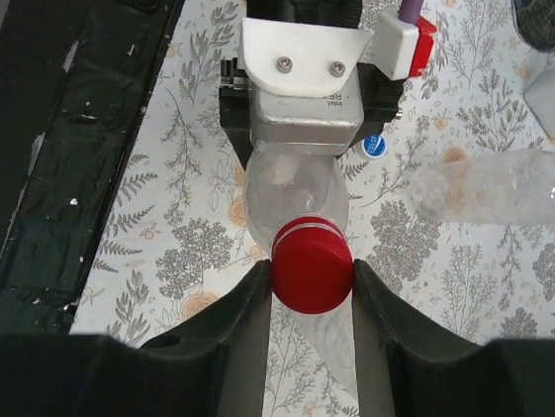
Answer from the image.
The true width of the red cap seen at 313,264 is 29mm.
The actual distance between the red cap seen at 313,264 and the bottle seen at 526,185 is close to 227mm.
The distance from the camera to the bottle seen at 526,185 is 294mm.
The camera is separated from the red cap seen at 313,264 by 140mm.
